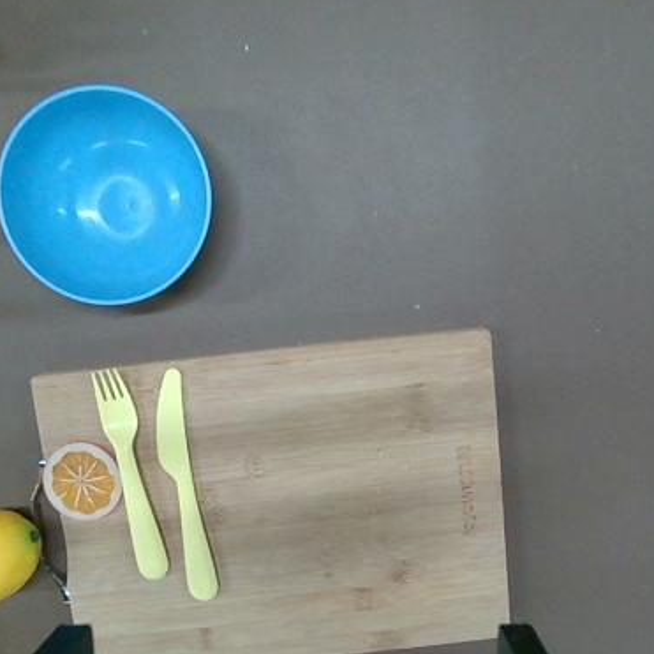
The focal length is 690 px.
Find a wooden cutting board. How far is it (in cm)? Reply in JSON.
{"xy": [344, 457], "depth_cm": 49.6}
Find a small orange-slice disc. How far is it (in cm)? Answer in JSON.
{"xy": [81, 475], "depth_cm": 48.9}
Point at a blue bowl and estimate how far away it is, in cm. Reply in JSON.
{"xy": [106, 201], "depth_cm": 46.5}
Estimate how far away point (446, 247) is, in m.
0.490
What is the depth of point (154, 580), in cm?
50.6
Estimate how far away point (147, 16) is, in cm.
46.2
